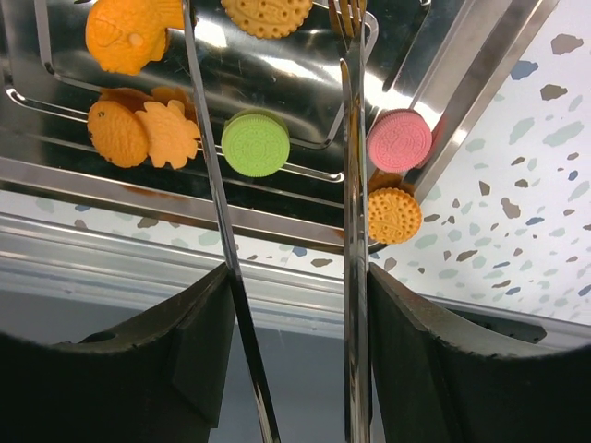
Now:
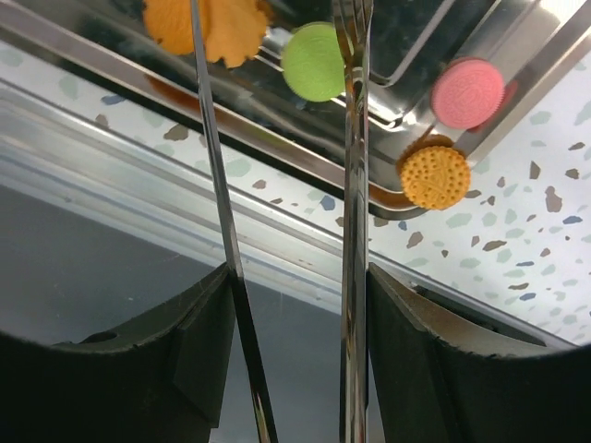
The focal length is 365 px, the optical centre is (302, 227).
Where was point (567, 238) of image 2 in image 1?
[535, 236]
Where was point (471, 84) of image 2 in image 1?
[399, 134]
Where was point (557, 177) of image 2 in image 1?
[508, 189]
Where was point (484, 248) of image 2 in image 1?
[457, 259]
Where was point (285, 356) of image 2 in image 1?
[299, 380]
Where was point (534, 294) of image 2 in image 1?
[518, 288]
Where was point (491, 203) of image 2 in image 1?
[452, 222]
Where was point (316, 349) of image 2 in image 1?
[325, 369]
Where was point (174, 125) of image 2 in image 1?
[142, 217]
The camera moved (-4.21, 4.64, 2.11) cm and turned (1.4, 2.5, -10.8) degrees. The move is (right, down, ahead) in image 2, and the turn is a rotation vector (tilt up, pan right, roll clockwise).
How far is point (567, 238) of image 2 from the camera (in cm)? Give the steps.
Match in image 1: (535, 236)
Lens distortion: small
With the camera's turn undone = (535, 236) rotated by (-1.4, -2.5, 10.8) degrees = (507, 286)
Parallax in x = 507 - 567 = -60 px
Pixels from centre = 507 - 302 = 205 px
Depth = (focal length · move right - pixels from centre · move ahead) / parallax = (365 · (-4.21) - 205 · 2.11) / (-60) = (-1536.65 - 432.55) / (-60) = -1969.2 / (-60) = 32.8 cm
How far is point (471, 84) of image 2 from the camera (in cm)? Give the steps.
Match in image 1: (399, 134)
Lens distortion: small
With the camera's turn undone = (399, 134) rotated by (-1.4, -2.5, 10.8) degrees = (396, 162)
Parallax in y = 162 - 84 = 78 px
Pixels from centre = 162 - 227 = -65 px
Depth = (focal length · move down - pixels from centre · move ahead) / parallax = (365 · 4.64 - (-65) · 2.11) / 78 = (1693.6 - (-137.15)) / 78 = 1830.75 / 78 = 23.5 cm
